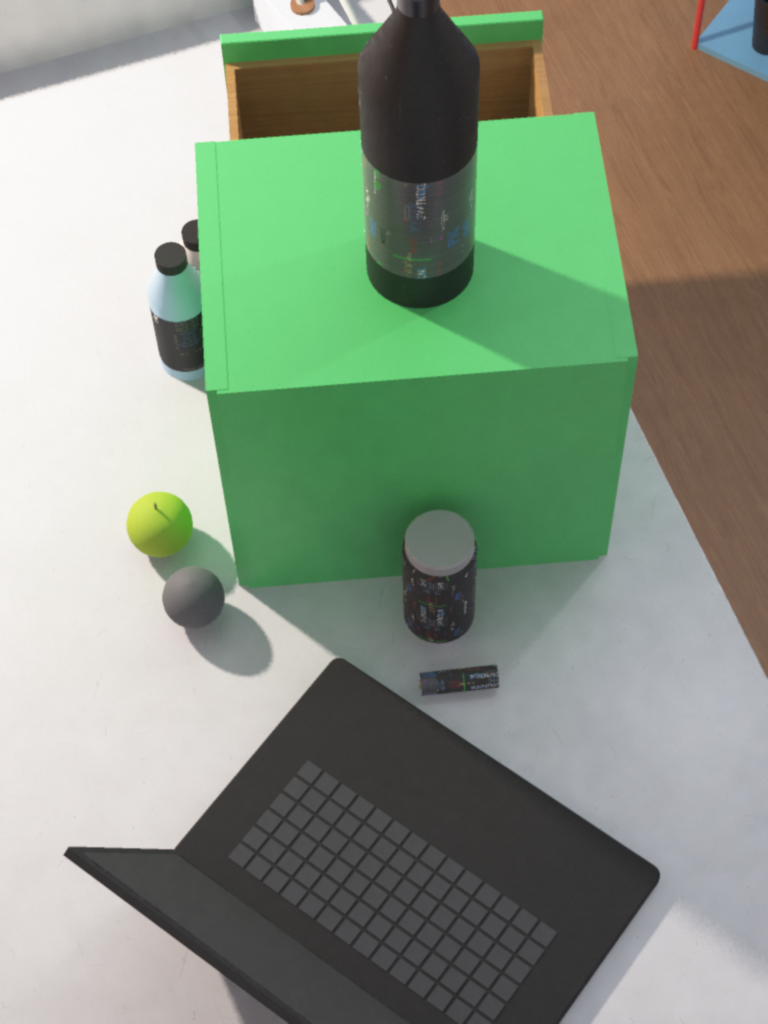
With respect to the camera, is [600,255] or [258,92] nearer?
[600,255]

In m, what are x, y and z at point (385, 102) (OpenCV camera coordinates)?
(0.001, -0.290, 1.416)

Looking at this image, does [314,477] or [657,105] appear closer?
[314,477]

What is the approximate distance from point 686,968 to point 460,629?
1.173 ft

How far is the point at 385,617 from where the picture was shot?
183.3cm

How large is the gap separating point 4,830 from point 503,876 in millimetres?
434

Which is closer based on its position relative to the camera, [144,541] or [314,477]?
[314,477]

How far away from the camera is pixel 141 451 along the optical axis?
1930 mm

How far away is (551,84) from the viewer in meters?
3.048

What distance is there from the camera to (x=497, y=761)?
68.75 inches

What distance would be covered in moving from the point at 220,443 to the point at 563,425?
0.284 meters

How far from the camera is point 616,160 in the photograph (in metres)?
2.969

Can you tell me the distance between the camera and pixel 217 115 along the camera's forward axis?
2146mm

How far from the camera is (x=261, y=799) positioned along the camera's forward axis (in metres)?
1.731

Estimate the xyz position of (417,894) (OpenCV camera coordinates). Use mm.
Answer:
(28, 322, 1685)

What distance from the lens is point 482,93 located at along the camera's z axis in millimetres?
1863

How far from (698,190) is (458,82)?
1.588m
